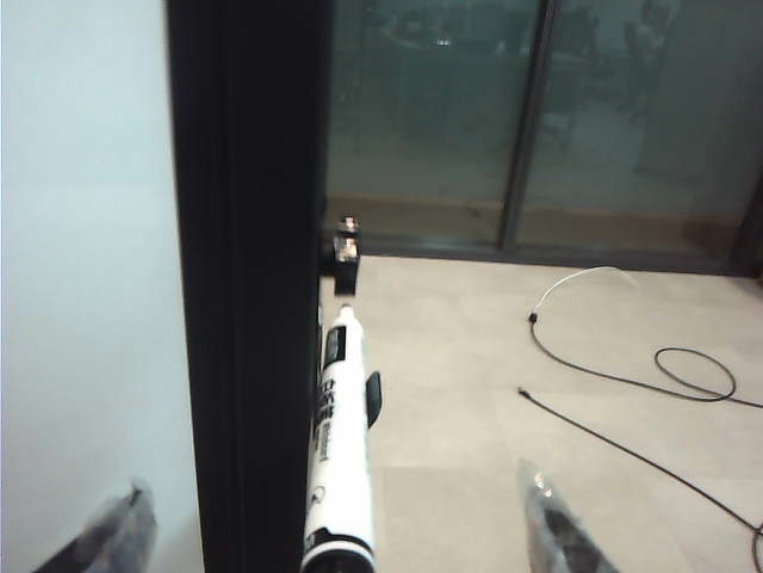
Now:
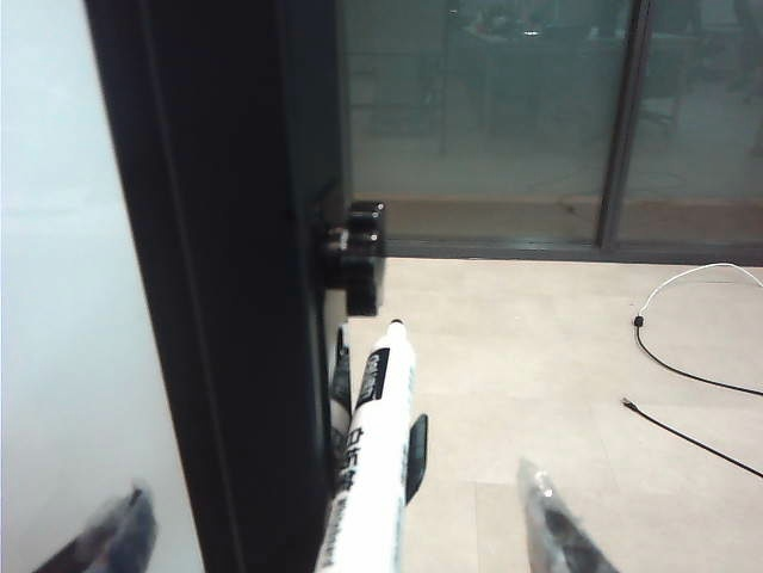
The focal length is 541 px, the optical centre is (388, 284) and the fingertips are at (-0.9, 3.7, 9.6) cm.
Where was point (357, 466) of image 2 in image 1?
[334, 403]
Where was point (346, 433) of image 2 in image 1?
[320, 384]
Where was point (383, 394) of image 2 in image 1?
[346, 356]
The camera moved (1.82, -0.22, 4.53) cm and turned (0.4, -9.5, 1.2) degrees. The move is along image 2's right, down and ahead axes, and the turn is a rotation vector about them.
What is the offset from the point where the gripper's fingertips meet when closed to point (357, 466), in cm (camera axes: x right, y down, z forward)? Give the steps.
Same point in image 1: (334, 403)
Lens distortion: small
Corrected for the turn = (334, 403) rotated by (-0.4, 9.5, -1.2) degrees = (426, 407)
Disparity in x = 426 - 357 = 69 px
Pixels from centre = 426 - 388 = 38 px
Depth = (focal length * move right - pixels from centre * move ahead) / disparity = (541 * 1.82 - 38 * 4.53) / 69 = (984.62 - 172.14) / 69 = 812.48 / 69 = 11.8 cm
Right of the camera = (x - centre x) * depth / focal length = (357 - 388) * 11.8 / 541 = -0.7 cm
Down from the camera = (y - centre y) * depth / focal length = (466 - 284) * 11.8 / 541 = 4.0 cm
From the fingertips = (right, down, depth) - fingertips = (-0.7, 4.0, 11.8) - (-0.9, 3.7, 9.6) = (0.2, 0.3, 2.2) cm
Between the fingers? no
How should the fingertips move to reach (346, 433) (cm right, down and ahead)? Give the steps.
Same point in image 1: (320, 384)
Lens distortion: small
Corrected for the turn = (320, 384) rotated by (-0.4, 9.5, -1.2) degrees = (412, 388)
Disparity in x = 412 - 346 = 66 px
Pixels from centre = 412 - 388 = 24 px
Depth = (focal length * move right - pixels from centre * move ahead) / disparity = (541 * 1.82 - 24 * 4.53) / 66 = (984.62 - 108.72) / 66 = 875.9 / 66 = 13.3 cm
Right of the camera = (x - centre x) * depth / focal length = (346 - 388) * 13.3 / 541 = -1.0 cm
Down from the camera = (y - centre y) * depth / focal length = (433 - 284) * 13.3 / 541 = 3.7 cm
From the fingertips = (right, down, depth) - fingertips = (-1.0, 3.7, 13.3) - (-0.9, 3.7, 9.6) = (-0.1, 0.0, 3.7) cm
Between the fingers? no
